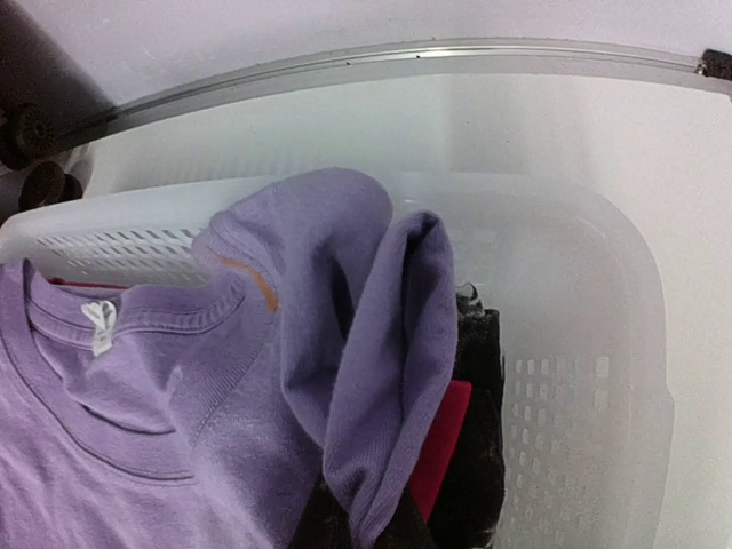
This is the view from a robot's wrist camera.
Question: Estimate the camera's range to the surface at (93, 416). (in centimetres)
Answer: Approximately 16 centimetres

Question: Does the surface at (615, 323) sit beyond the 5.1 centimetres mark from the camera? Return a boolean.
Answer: True

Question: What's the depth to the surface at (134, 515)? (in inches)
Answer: Approximately 6 inches

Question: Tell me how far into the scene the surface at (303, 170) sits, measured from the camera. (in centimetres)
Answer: Approximately 25 centimetres

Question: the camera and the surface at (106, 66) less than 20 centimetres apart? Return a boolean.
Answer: False

